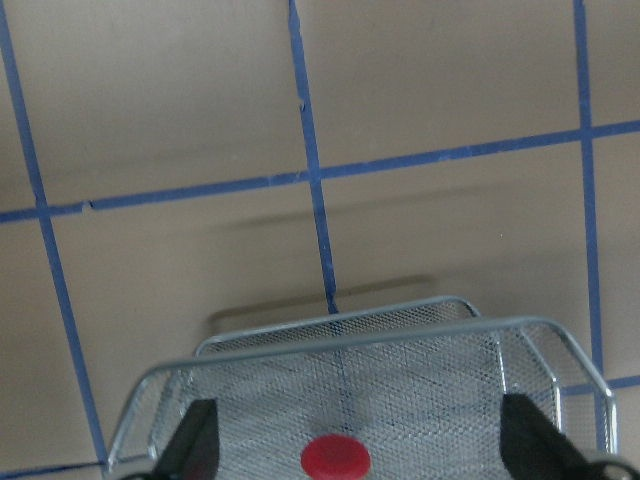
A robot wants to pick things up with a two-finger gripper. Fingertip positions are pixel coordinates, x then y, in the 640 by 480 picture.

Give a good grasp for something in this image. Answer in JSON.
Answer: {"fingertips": [[571, 380], [603, 360]]}

